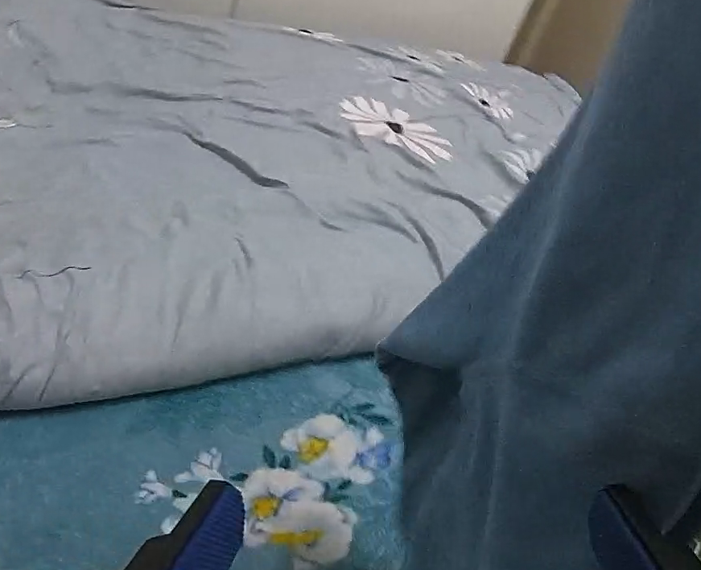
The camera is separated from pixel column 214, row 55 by 0.92 meters.
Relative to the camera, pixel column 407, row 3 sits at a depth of 1.34 meters.
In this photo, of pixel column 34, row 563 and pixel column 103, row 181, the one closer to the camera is pixel column 34, row 563.
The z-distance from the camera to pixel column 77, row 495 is 0.37 meters.
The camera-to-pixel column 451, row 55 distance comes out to 1.30 meters.
